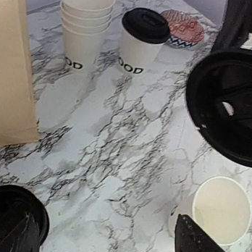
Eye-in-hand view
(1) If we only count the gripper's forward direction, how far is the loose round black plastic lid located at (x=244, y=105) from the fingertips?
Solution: Around 7.3 centimeters
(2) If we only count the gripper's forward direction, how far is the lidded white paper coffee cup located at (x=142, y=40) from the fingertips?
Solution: Around 34.0 centimeters
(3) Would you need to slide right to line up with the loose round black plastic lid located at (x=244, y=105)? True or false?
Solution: True
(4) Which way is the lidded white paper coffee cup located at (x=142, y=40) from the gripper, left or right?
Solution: Right
